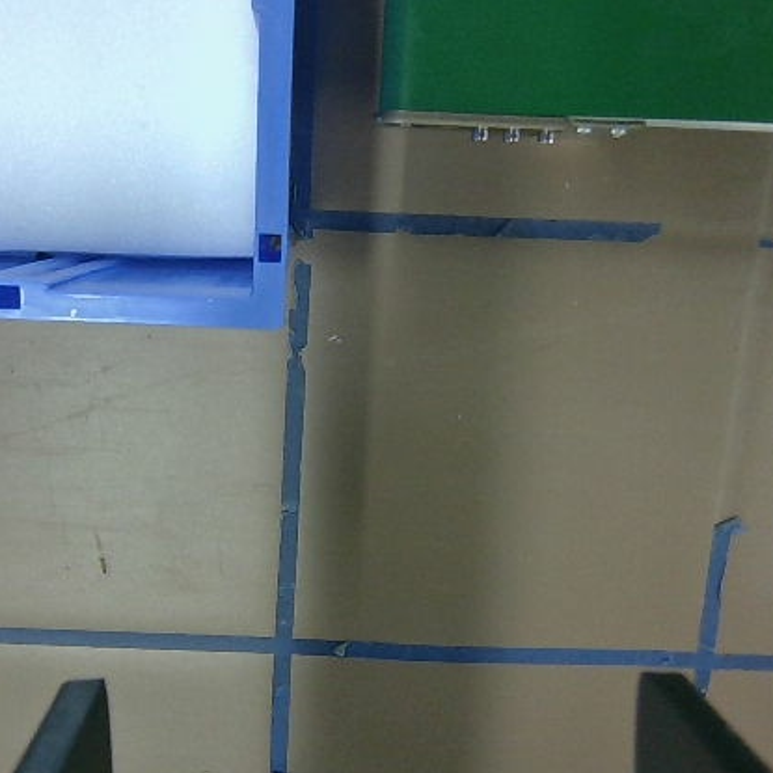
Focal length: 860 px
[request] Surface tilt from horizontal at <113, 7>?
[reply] 0 degrees
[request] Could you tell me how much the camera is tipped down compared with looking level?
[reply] 78 degrees
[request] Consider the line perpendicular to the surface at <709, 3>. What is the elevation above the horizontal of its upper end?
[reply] 89 degrees
